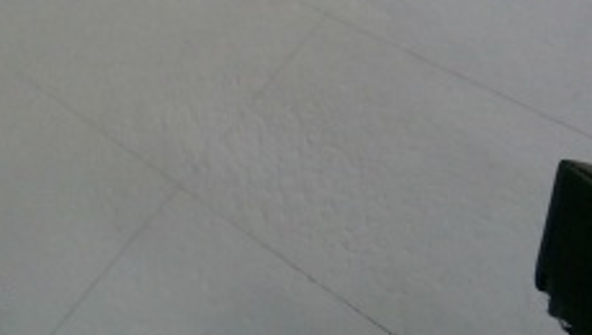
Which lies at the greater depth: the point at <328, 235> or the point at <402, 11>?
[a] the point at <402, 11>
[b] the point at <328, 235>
a
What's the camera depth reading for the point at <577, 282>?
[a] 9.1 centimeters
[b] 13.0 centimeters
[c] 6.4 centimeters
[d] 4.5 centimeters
a
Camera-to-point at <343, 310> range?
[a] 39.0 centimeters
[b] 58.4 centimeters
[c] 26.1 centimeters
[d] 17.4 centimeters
d
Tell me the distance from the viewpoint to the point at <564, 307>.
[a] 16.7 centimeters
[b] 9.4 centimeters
b
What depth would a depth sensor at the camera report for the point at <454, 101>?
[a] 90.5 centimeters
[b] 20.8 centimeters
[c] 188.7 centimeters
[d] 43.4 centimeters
b
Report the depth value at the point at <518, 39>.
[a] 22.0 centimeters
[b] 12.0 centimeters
a
